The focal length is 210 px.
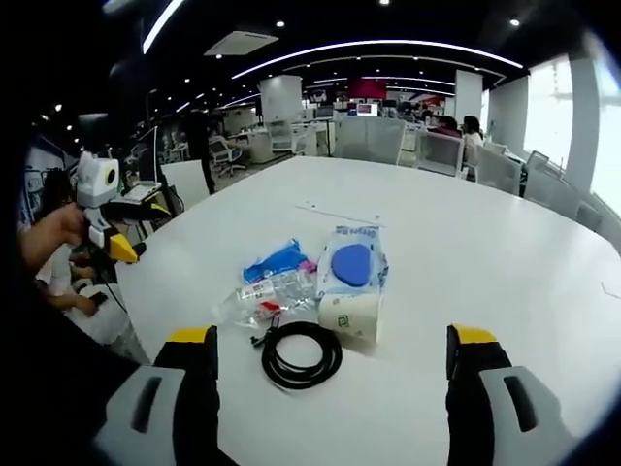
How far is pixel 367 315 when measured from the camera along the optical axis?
9.56 inches

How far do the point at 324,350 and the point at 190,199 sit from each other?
90.70 inches

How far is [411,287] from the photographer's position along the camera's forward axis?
357 mm

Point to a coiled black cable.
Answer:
(302, 355)

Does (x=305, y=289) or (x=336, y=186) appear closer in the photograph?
(x=305, y=289)

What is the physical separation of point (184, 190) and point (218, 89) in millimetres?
4834

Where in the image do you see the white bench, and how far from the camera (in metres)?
[485, 251], 0.419 metres

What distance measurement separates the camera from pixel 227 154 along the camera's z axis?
11.654ft

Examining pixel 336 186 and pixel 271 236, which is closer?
pixel 271 236

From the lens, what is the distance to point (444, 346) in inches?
9.91

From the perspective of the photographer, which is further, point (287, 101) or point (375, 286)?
point (287, 101)

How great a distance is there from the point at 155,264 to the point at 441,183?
1.130 m

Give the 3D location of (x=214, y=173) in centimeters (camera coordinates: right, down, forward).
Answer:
(-241.5, -133.6, 369.4)

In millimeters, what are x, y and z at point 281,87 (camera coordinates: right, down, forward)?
(-1238, -3869, 4204)

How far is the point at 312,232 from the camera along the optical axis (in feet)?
1.708

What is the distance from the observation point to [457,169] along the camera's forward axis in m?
1.592

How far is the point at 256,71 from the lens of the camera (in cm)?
391.1

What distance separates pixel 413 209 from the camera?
60.7cm

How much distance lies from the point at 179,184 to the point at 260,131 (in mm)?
2453
